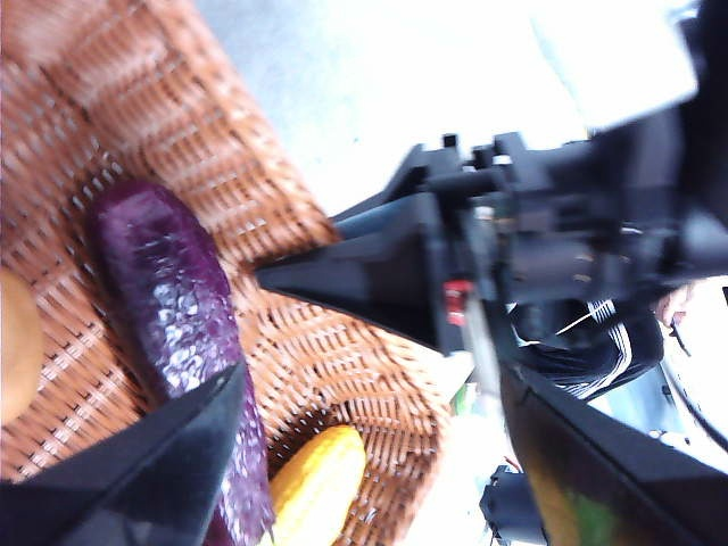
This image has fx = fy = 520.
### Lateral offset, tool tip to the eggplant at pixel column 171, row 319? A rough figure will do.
left: 8cm

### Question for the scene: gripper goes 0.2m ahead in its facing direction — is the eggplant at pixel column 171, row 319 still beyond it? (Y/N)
N

